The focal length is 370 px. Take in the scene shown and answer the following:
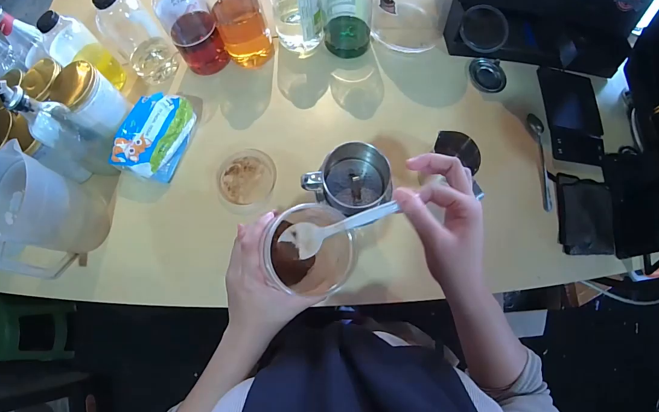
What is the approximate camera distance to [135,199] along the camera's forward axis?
570 millimetres

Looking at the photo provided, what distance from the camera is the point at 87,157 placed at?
54.0cm

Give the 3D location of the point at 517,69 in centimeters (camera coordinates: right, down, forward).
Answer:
(36.8, -25.7, 61.2)

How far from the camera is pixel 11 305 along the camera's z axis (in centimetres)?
107.7

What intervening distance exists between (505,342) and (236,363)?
0.30 meters

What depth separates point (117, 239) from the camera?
0.56 meters

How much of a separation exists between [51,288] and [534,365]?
2.573 feet

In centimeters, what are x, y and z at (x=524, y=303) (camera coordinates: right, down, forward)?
(69.8, 33.0, 114.8)

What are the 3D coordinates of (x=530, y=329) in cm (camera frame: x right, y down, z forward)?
(71.0, 41.2, 109.7)

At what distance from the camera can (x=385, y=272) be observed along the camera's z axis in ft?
1.76

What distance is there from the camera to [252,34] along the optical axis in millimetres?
563

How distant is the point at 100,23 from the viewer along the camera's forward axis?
1.505 feet

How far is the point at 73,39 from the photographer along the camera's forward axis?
483 mm

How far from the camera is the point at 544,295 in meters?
1.16
